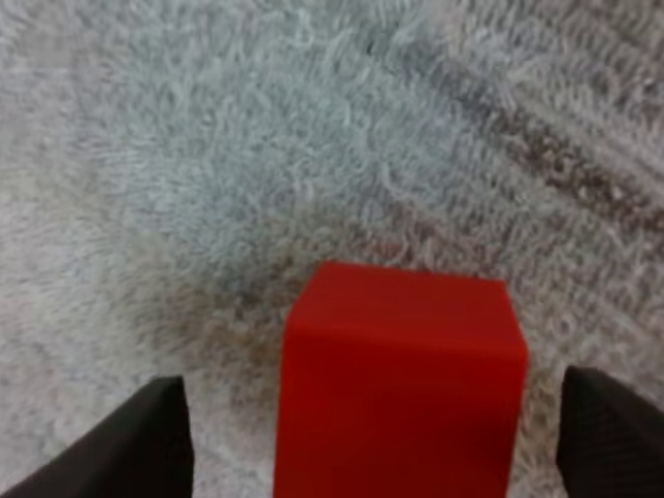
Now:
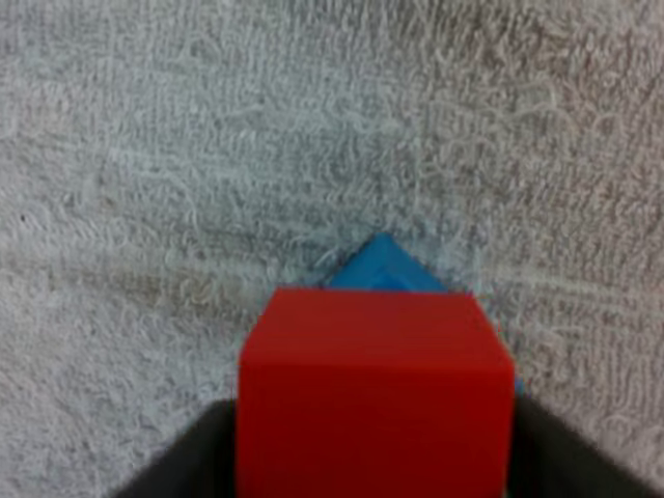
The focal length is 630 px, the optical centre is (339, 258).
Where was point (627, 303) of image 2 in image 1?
out of view
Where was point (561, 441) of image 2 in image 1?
on the gripper
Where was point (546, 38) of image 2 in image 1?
out of view
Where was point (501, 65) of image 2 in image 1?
out of view
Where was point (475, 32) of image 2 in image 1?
out of view
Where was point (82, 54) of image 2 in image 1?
out of view
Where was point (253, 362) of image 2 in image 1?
on the gripper
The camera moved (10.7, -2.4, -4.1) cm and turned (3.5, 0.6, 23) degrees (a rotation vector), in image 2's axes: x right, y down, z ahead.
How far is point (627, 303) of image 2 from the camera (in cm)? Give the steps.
In image 1: out of view, so can't triangulate
Depth ≈ 16.3 cm
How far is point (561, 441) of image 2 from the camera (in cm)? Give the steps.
In image 1: it moves with the camera, so can't triangulate
Depth ≈ 9.0 cm
